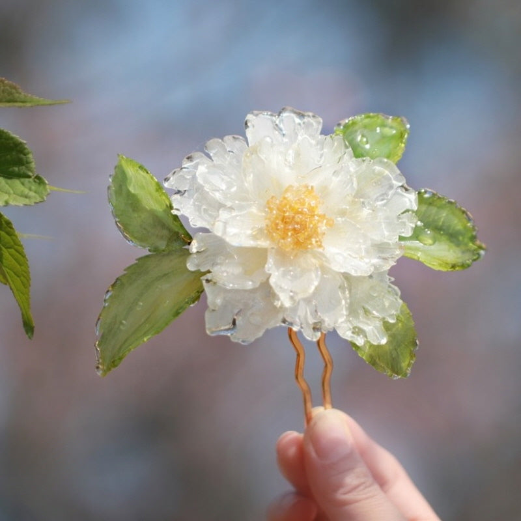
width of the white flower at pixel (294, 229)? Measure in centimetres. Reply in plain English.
The real-world width of the white flower at pixel (294, 229) is close to 6.8 centimetres.

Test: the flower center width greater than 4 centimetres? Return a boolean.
false

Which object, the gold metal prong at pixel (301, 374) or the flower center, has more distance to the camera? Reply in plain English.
Depth comparison of the gold metal prong at pixel (301, 374) and the flower center: the farther is the gold metal prong.

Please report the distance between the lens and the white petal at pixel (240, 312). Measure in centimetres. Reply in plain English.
Along the camera's viewing axis, the white petal at pixel (240, 312) is 24.3 centimetres out.

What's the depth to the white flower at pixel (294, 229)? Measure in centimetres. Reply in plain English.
The camera sees the white flower at pixel (294, 229) at a depth of 24.1 centimetres.

